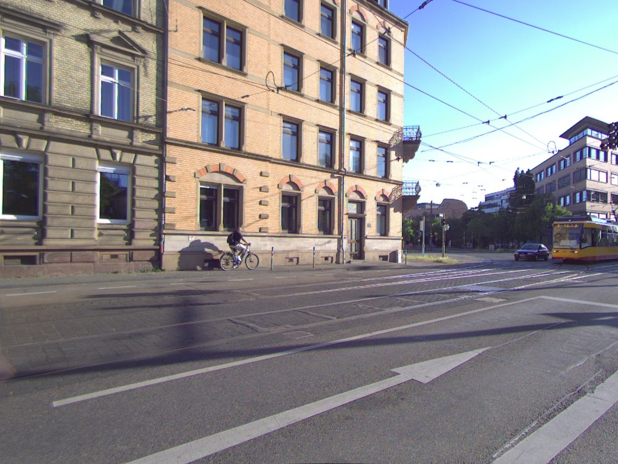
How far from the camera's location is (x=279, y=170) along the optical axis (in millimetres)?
18904

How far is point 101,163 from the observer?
47.0 feet

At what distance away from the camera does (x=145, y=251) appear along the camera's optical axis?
590 inches

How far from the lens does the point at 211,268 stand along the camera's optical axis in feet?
52.1

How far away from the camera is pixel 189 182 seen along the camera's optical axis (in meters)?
16.0

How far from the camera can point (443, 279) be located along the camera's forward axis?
13.3m

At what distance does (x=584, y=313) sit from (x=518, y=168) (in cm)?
7428

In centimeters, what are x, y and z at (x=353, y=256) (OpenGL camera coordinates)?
(262, -139, -2196)

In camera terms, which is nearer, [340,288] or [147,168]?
[340,288]

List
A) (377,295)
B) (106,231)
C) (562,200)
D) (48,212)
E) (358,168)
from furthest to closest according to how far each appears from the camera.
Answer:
(562,200), (358,168), (106,231), (48,212), (377,295)

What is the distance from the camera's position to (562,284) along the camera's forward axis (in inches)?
470

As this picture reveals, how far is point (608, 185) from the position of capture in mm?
65179

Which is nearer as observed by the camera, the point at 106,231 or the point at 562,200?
the point at 106,231

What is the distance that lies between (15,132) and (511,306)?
15.0 meters

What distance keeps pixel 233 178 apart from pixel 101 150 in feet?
16.8

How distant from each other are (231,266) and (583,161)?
6721 cm

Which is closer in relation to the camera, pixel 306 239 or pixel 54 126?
pixel 54 126

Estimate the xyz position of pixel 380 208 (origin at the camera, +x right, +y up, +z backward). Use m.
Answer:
(4.63, 1.45, -24.32)

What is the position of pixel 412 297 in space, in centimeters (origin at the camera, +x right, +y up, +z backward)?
(259, -156, -933)

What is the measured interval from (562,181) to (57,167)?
3147 inches

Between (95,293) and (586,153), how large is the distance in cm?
7477

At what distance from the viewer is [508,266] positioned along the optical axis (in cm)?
1939

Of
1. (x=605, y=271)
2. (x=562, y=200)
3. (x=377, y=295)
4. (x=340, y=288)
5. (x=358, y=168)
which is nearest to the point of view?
(x=377, y=295)
